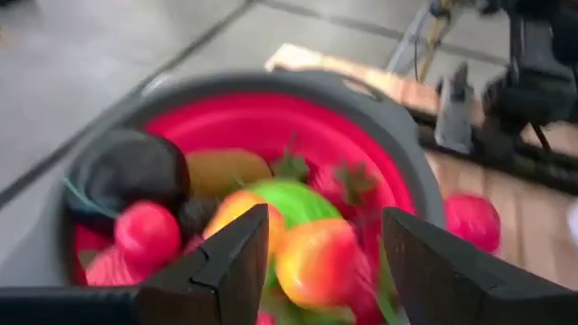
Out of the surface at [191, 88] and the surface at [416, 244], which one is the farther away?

the surface at [191, 88]

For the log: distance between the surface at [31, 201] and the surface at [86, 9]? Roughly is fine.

68 inches

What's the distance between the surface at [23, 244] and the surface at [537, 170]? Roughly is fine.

23 inches

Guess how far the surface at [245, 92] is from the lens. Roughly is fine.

10 inches

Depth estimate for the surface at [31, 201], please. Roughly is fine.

54 inches

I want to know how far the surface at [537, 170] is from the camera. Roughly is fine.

18 inches

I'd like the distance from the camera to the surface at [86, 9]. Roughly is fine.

96 inches

